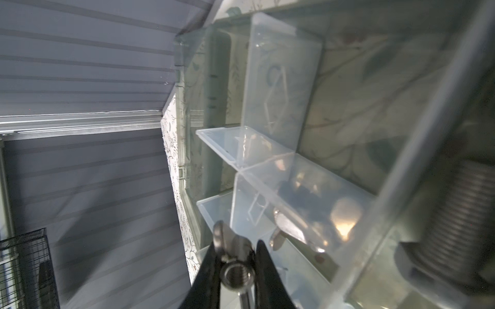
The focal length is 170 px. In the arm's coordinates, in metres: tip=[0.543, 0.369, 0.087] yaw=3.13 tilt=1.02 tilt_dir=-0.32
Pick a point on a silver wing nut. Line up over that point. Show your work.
Silver wing nut: at (235, 277)
Spot straight below the gripper: (311, 211)
Gap right in the picture ≈ 0.015 m (measured in the arm's xy plane; from this camera angle, the point appears left of the landing spot)
Gap up in the picture ≈ 0.002 m
Picture right, in the arm's axes = (cos(yaw), sin(yaw)) = (cos(3.13), sin(3.13)) = (-1.000, 0.012)
Picture up, in the arm's axes = (-sin(yaw), cos(yaw)) = (-0.012, -1.000)
Move = gap right × picture right + gap up × picture up = 0.015 × (-1.000, 0.012) + 0.002 × (-0.012, -1.000) = (-0.015, -0.002) m
Target = tip + move = (0.543, 0.369) + (-0.015, -0.002) = (0.528, 0.367) m
Distance to move = √((-0.015)² + (-0.002)²) = 0.015 m
Lined up to begin with (within 0.02 m)? 0.015 < 0.02, so yes
